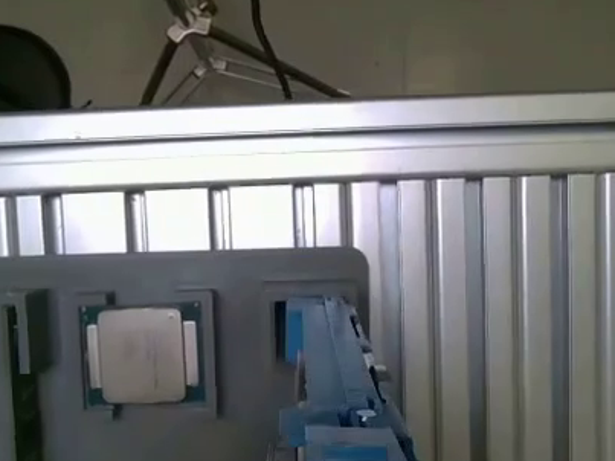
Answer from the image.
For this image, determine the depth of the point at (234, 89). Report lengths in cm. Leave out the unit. 100.6
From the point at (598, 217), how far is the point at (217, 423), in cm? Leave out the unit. 20.6
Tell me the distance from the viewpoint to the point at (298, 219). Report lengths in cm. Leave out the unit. 28.7
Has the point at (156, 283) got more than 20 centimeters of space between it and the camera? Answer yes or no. Yes.
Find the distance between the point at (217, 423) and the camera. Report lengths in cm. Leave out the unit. 27.4
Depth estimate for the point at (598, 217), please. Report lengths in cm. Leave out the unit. 29.4
